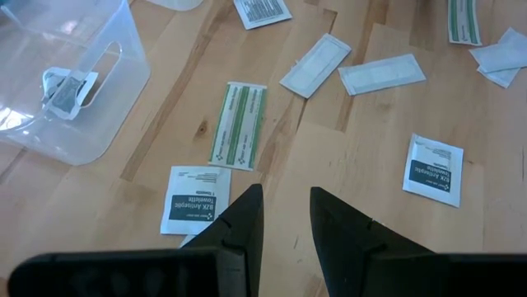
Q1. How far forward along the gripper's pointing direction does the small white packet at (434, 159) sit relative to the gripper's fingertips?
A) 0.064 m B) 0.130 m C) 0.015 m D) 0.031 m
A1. B

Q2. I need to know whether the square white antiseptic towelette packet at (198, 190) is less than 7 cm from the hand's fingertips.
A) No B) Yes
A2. A

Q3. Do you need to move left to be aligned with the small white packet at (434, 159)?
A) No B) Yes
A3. A

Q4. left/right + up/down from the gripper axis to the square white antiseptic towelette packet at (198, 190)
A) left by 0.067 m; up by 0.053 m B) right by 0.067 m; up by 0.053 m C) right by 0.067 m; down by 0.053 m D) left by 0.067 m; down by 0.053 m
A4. D

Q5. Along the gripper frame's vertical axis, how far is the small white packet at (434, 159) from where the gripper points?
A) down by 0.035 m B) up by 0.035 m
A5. A

